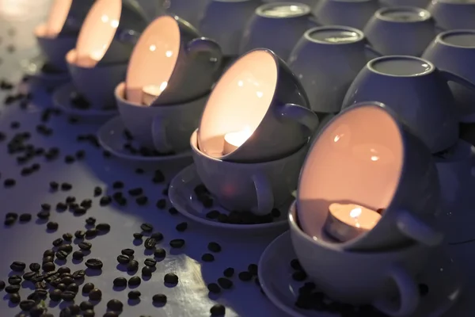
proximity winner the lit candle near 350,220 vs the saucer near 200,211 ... lit candle
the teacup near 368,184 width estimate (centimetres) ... 10.0
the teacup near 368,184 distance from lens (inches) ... 27.1
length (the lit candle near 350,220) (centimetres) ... 3.8
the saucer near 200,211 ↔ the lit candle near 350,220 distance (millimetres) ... 156
